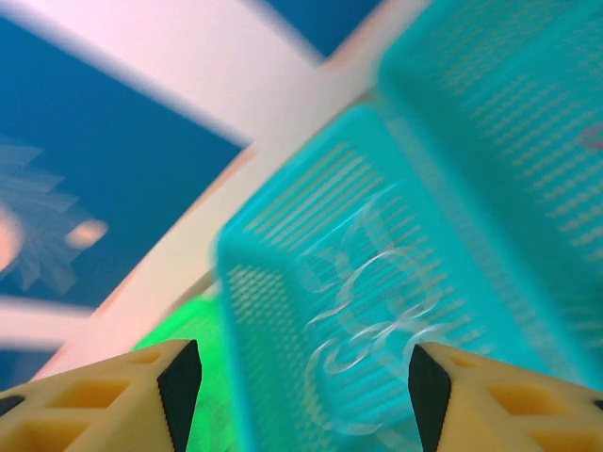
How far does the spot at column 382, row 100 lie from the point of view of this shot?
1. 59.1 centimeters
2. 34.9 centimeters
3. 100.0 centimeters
2
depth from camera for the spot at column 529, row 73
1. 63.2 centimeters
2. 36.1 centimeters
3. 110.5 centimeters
2
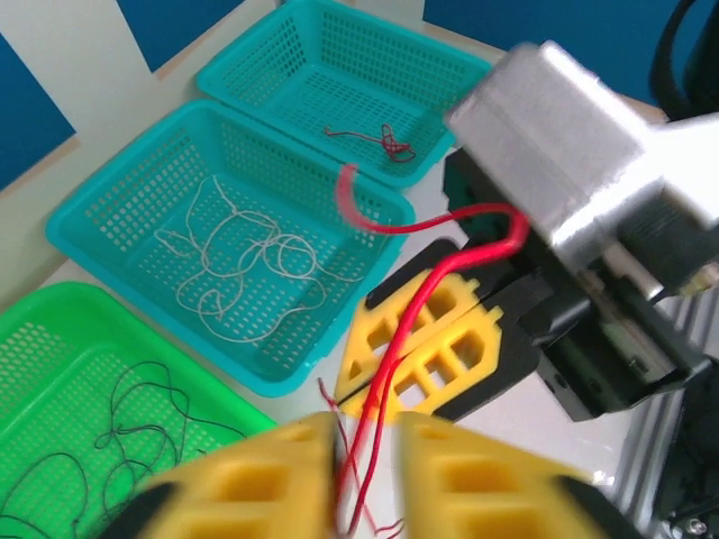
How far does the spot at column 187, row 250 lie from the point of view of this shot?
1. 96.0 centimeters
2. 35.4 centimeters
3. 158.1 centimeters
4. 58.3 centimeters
4
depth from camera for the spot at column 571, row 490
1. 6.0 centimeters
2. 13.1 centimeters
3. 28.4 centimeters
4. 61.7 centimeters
1
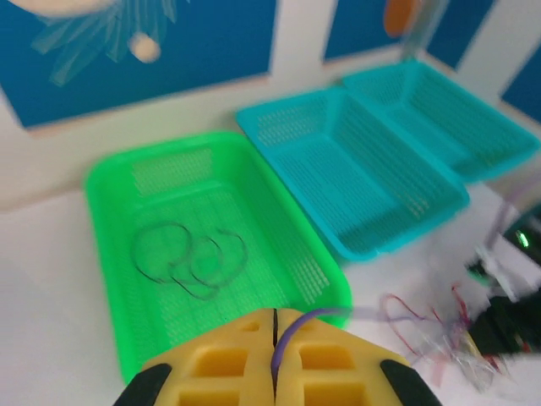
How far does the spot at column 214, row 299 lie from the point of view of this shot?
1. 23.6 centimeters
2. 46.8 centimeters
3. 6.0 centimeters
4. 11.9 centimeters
2
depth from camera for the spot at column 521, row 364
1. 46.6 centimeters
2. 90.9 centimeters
1
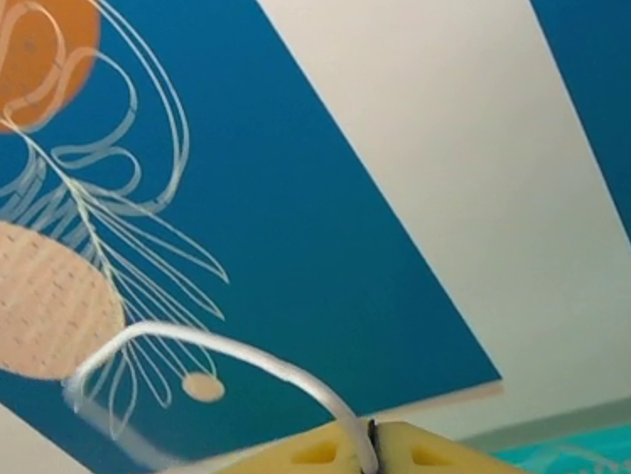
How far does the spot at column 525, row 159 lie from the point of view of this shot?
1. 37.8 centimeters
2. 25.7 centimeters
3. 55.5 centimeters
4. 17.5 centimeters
1
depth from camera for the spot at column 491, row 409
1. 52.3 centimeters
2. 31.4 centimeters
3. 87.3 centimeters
1
